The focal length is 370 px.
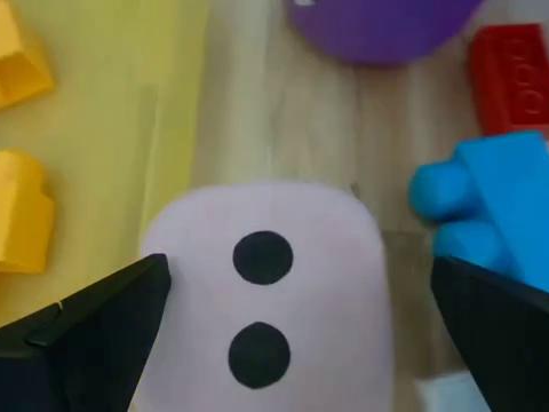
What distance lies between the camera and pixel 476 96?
0.692 feet

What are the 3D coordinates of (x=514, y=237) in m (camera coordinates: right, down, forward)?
(0.096, 0.013, 0.148)

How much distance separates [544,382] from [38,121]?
253 mm

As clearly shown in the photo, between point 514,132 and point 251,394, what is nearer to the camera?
point 251,394

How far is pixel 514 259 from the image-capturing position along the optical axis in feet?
0.474

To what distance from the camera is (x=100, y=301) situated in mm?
74

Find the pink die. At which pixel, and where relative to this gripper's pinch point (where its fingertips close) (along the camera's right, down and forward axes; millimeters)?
(267, 291), offset (-11, 3, -9)

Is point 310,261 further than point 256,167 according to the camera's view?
No

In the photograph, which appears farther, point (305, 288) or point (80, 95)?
point (80, 95)

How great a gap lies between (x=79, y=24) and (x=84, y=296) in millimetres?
227

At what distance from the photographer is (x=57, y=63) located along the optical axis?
22.7 cm

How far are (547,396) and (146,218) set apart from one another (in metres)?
0.176

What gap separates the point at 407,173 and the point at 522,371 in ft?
0.452

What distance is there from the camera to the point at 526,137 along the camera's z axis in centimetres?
17.0

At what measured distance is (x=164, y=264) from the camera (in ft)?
0.339

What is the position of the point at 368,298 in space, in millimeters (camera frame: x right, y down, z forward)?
(25, 25, 99)

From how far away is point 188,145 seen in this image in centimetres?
20.8

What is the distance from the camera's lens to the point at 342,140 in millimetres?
207
